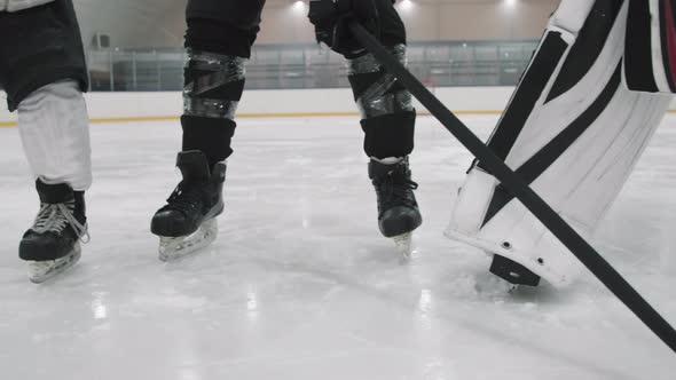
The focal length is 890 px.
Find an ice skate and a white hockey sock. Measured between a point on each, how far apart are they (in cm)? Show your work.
Ice skate: pixel (190, 208), depth ≈ 207.6 cm
White hockey sock: pixel (57, 135), depth ≈ 200.1 cm
Difference in the image plane ≈ 33.1 cm
Depth difference = 207.6 − 200.1 = 7.5 cm
Straight-line distance = √(difference in the image plane² + depth difference²) = √(33.1² + 7.5²) = 33.9 cm
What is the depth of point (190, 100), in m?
2.170
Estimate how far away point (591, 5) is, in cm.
168.9
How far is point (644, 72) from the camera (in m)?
1.624
